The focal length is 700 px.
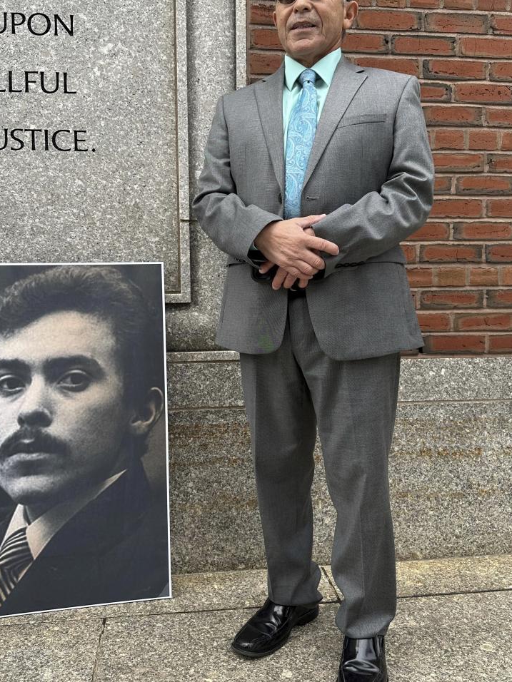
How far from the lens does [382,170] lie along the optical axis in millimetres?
2217

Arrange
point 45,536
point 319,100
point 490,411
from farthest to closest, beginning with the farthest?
point 490,411
point 45,536
point 319,100

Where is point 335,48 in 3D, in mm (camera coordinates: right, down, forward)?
(269, -994, 2330)

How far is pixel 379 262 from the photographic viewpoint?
2.21 metres

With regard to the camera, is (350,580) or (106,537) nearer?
(350,580)

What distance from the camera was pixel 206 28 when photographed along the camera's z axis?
303 centimetres

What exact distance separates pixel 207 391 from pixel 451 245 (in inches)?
52.8

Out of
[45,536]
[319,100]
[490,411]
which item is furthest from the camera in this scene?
[490,411]

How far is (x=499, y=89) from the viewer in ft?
10.7

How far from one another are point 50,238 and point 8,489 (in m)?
1.06

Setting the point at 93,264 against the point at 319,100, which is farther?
the point at 93,264

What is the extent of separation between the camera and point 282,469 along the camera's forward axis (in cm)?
247

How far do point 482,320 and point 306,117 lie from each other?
1.57 m

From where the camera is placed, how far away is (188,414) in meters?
3.14

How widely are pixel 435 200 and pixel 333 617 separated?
6.15 ft

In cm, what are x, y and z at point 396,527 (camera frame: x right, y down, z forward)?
(65, 86, 330)

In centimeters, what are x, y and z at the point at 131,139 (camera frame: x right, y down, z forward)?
(-55, -89, 304)

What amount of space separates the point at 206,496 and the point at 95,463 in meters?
0.57

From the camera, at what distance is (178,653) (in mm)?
2517

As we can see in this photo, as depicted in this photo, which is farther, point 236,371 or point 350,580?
point 236,371

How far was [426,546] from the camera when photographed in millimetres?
3331

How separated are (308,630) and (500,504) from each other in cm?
124

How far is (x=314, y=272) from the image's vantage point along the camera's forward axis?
82.0 inches
